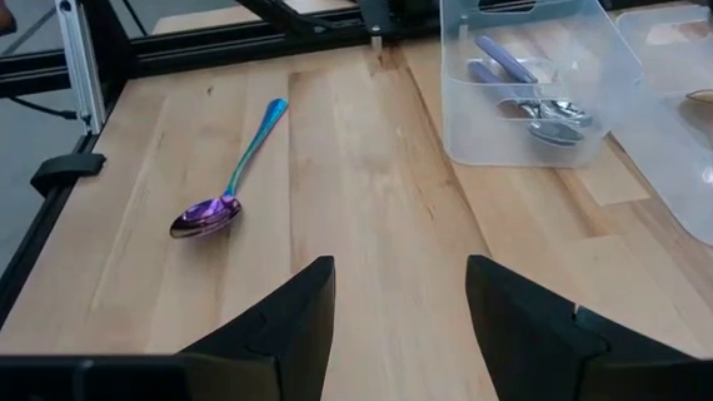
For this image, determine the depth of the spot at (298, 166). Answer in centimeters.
36 cm.
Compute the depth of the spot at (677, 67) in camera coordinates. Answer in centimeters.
41 cm.
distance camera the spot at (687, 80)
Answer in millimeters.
392 mm.
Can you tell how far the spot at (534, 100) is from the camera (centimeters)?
29 cm.
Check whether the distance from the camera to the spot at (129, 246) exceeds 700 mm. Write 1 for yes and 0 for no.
0
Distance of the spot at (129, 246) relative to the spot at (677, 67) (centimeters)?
55 cm.
